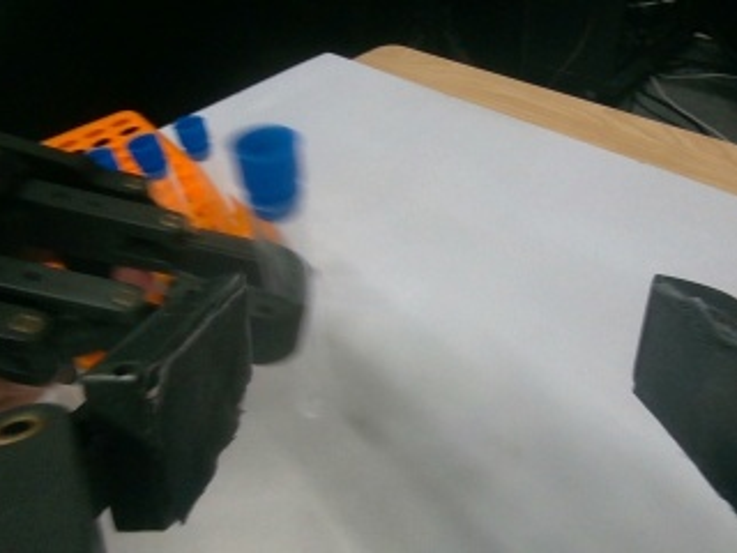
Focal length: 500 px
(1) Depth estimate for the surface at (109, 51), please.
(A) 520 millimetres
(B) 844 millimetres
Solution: B
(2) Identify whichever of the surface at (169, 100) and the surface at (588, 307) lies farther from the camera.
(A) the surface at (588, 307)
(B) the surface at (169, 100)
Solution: B
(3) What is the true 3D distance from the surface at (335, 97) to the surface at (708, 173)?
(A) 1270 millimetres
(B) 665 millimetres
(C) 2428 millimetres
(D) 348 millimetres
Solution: D
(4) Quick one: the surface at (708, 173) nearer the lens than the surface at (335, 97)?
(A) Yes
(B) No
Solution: A
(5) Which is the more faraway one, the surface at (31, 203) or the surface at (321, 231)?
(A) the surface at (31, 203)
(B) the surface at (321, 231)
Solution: B
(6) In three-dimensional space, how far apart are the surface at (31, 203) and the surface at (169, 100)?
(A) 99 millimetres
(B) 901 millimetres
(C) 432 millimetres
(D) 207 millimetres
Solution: B
